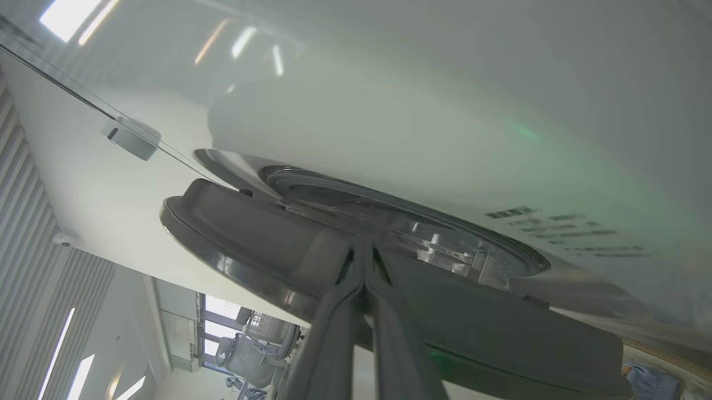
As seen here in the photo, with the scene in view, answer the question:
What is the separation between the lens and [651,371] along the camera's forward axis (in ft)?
1.143

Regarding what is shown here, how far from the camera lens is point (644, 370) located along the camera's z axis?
35.3cm

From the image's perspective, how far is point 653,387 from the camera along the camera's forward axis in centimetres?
33.9
